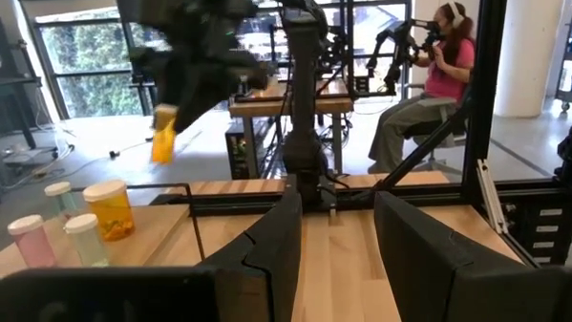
**Question:** How far must I push the gripper forward so the fingertips line up with the pink bottle? Answer in millimetres.
**Answer:** 166

**Question:** Where does the pink bottle sit laterally compared with the fingertips? Answer in millimetres. Positive means left.
**Answer:** 296

